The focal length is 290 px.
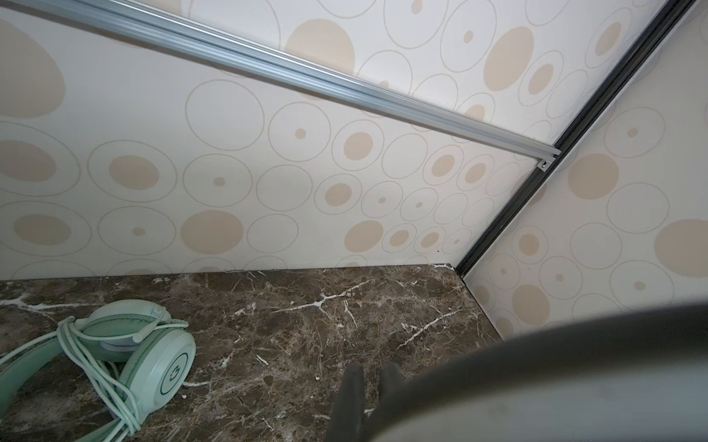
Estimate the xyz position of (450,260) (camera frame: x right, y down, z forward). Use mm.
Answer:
(324, 123, 935)

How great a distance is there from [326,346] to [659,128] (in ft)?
2.671

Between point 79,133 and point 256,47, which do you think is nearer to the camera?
point 256,47

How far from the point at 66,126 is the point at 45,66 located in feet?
0.222

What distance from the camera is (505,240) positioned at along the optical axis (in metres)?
0.856

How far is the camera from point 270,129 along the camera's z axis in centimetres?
46.6

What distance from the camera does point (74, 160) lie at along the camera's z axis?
1.341 feet

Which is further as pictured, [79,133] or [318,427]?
[318,427]

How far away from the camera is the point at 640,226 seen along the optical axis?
581mm

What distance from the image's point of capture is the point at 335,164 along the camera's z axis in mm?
551

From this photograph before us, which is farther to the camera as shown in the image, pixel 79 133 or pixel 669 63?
pixel 669 63

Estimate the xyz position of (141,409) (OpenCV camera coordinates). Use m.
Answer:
(-0.261, 0.218, 0.372)

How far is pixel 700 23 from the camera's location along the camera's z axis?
51.3 centimetres

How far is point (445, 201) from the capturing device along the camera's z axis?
733 millimetres

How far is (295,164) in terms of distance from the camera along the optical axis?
524 mm

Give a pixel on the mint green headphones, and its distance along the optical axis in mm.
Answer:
[160,360], 384 mm

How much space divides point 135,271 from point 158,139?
265mm

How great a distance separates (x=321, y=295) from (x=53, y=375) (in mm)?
419
